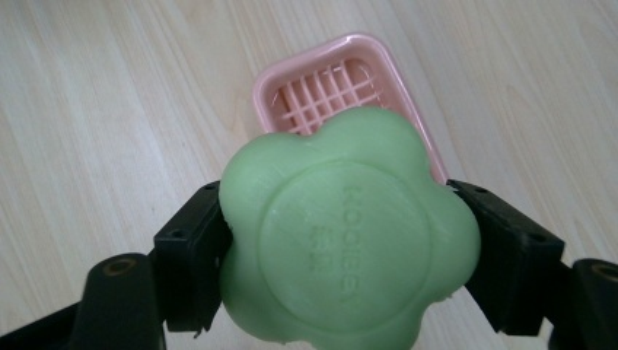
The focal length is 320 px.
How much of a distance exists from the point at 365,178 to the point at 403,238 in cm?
1.5

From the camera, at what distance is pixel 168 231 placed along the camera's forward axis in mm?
67

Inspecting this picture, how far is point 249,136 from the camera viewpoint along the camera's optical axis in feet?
0.686

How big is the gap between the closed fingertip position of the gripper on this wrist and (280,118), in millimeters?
85

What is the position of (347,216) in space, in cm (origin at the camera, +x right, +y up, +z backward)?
(0.8, -0.9, -6.5)

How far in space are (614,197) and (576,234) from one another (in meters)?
0.035

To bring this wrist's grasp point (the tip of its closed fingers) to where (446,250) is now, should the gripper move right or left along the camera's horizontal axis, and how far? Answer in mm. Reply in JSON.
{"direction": "right", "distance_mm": 21}

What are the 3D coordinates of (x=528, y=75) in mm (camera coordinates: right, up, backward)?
(150, 68, -214)

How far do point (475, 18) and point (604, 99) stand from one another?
0.102m

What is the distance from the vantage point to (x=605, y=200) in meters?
0.208

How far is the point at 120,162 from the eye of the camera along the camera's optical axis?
207 mm

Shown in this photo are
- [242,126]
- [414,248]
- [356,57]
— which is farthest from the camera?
[242,126]

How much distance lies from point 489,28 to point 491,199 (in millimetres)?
188

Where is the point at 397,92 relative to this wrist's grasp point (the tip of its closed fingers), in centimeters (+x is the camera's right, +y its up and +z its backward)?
(4.2, 5.4, -7.0)

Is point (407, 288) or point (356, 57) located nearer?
point (407, 288)

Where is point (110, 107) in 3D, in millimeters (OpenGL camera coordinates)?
(-132, 45, -209)

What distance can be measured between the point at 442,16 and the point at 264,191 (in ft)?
0.697

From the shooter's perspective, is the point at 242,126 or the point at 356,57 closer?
the point at 356,57

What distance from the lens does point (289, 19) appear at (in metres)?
0.216

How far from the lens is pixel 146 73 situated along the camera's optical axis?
212 millimetres

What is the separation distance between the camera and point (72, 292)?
200 mm

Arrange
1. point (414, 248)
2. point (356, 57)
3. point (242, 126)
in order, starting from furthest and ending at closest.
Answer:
point (242, 126), point (356, 57), point (414, 248)

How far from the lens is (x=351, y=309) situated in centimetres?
6.6

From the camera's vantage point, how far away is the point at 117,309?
5.2 cm

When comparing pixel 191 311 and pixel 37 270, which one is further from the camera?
pixel 37 270

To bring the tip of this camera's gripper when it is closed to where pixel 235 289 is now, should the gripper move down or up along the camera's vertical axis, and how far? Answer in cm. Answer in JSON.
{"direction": "down", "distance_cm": 2.0}
